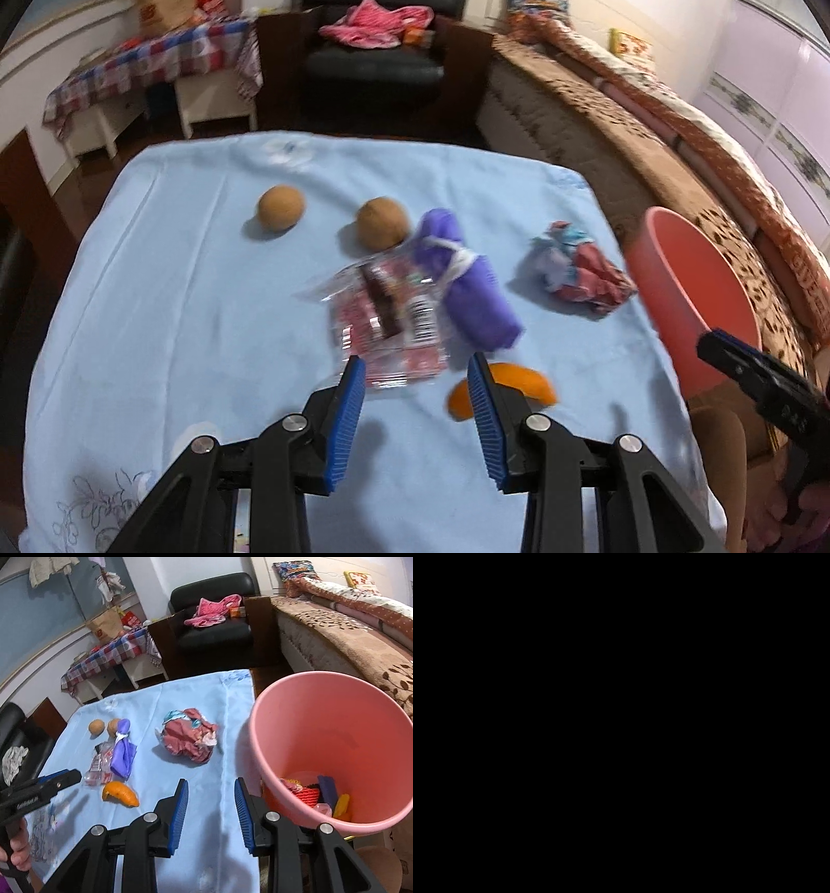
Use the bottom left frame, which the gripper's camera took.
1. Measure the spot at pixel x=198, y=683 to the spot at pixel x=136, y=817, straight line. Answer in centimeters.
24.6 cm
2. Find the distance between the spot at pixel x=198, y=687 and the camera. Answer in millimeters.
323 mm
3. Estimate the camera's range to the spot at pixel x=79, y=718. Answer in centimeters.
42.6 cm
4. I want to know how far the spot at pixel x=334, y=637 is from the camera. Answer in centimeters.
39.3 cm
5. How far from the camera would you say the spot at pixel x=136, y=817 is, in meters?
0.180 m
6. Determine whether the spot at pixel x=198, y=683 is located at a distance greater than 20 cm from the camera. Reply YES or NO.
YES
